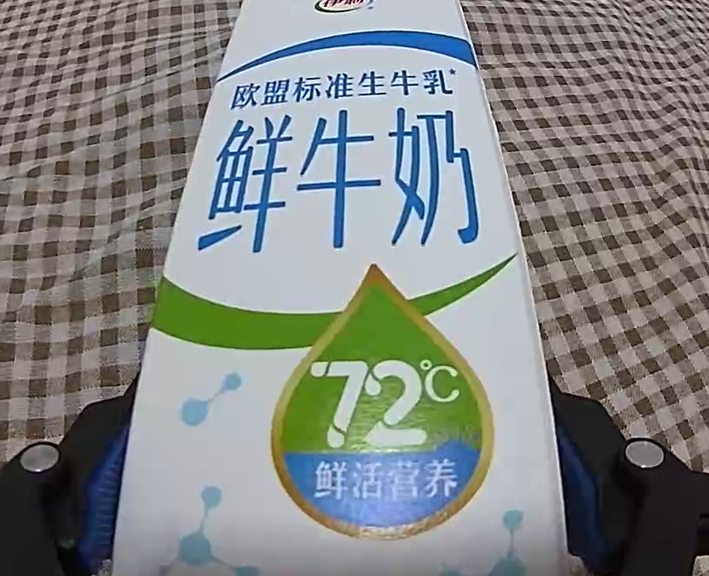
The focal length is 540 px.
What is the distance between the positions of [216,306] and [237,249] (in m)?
0.01

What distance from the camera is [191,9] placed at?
23.7cm

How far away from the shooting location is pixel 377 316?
0.286 feet

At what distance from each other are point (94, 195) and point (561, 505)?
17.5 cm

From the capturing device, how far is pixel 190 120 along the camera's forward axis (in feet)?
0.65

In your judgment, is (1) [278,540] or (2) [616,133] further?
(2) [616,133]

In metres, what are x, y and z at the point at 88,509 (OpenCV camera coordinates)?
(-0.040, 0.035, 0.069)

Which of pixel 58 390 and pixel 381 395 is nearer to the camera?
pixel 381 395

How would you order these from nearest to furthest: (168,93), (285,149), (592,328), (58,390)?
(285,149), (58,390), (592,328), (168,93)

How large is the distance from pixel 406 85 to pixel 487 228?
4.3 cm

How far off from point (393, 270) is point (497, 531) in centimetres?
4.7

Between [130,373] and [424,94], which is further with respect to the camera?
[130,373]

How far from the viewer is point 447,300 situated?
8.8cm

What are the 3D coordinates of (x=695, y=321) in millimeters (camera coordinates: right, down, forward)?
(127, 17, 170)

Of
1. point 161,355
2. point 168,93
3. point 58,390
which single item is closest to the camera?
point 161,355

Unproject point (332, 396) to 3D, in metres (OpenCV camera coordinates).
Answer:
(-0.003, 0.017, 0.080)

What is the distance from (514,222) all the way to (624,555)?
0.06 meters

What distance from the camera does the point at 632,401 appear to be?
15.4 cm

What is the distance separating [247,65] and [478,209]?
7.5 cm

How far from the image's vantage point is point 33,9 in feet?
0.76

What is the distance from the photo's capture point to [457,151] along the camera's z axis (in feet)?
0.35

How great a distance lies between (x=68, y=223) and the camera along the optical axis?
0.17m

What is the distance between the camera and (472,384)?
7.9 centimetres
